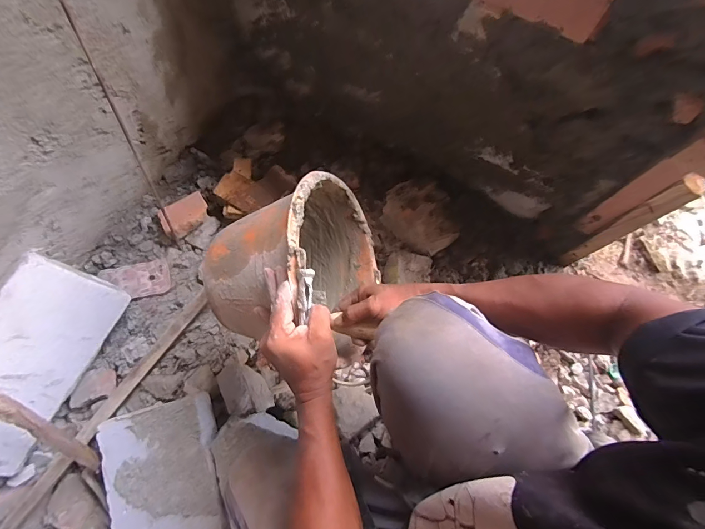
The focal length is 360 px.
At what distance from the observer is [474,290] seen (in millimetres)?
445

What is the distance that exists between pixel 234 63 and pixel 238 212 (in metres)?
0.358

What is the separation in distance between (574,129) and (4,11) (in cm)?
85.1

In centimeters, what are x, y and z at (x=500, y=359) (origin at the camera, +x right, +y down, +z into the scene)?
(13.8, 8.8, 33.5)

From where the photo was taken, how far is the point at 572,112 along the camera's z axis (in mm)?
569

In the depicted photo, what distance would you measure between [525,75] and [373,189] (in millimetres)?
423

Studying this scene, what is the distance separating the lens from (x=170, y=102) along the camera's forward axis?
31.79 inches

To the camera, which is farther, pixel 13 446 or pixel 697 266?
pixel 697 266

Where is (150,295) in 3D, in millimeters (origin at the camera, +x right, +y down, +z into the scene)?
(-462, 71, 844)

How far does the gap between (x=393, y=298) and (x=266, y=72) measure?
2.341 ft

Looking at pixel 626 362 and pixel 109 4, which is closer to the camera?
pixel 626 362

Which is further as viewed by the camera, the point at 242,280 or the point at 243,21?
the point at 243,21

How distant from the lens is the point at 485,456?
332 mm

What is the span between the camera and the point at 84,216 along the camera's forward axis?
779 mm

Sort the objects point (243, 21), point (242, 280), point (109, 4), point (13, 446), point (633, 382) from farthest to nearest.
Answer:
point (243, 21)
point (13, 446)
point (109, 4)
point (242, 280)
point (633, 382)

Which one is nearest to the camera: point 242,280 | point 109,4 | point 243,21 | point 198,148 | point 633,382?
point 633,382

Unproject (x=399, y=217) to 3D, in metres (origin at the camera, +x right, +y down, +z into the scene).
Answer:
(0.112, -0.111, 0.855)

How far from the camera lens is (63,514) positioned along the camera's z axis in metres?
0.700

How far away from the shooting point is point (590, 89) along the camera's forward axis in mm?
519

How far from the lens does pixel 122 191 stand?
817 millimetres

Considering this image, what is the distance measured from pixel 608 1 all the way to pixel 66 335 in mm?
1007

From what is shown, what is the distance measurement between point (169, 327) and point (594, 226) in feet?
2.995

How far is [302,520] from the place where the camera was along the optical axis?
0.361m
